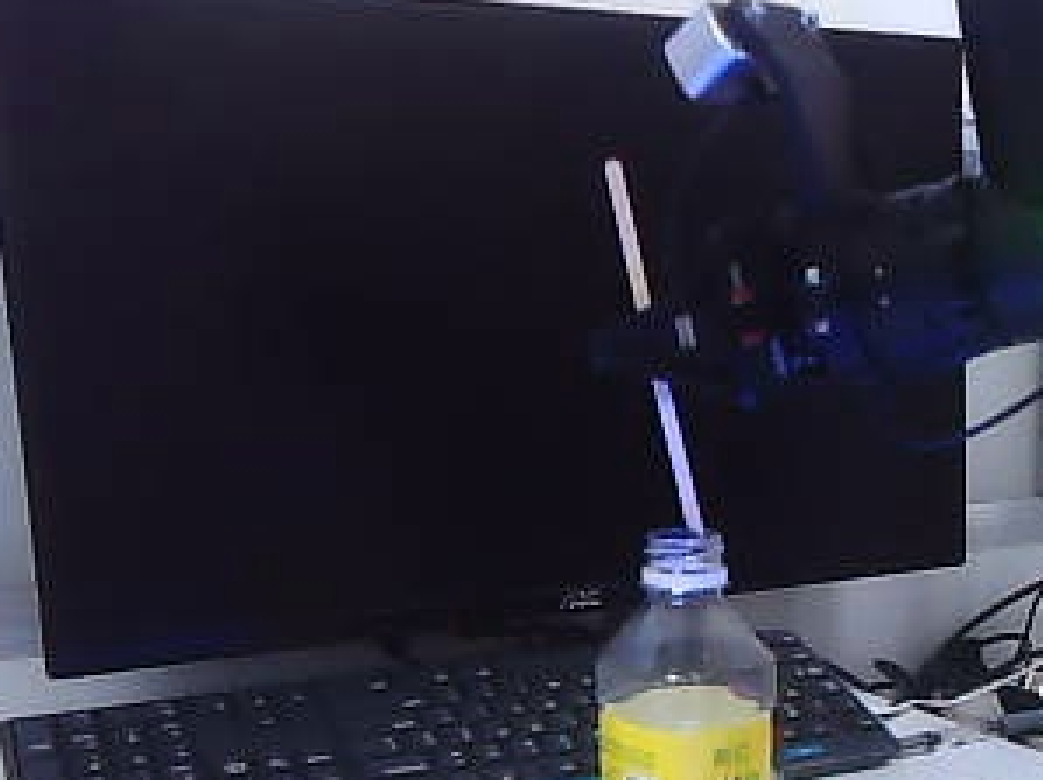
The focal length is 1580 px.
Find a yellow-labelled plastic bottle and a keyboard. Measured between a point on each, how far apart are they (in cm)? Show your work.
Yellow-labelled plastic bottle: pixel (684, 676), depth ≈ 58.2 cm
Keyboard: pixel (383, 757), depth ≈ 79.8 cm
Offset across the image ≈ 16.9 cm
Depth offset = 79.8 − 58.2 = 21.6 cm
Total distance = √(offset across the image² + depth offset²) = √(16.9² + 21.6²) = 27.4 cm
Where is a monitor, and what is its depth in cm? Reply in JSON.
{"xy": [313, 246], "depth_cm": 79.6}
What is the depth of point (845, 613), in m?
1.127
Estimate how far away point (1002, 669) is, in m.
1.136
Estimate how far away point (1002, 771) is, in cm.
87.3
